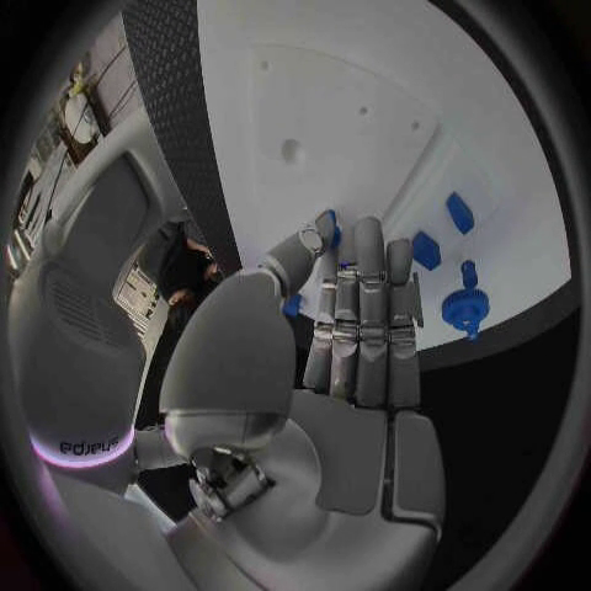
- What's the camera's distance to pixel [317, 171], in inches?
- around 4.4 in
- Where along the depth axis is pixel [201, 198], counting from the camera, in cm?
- around 19.5 cm
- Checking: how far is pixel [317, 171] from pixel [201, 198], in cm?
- around 17.4 cm
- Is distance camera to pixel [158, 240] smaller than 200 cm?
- yes
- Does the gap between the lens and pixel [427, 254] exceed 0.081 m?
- yes
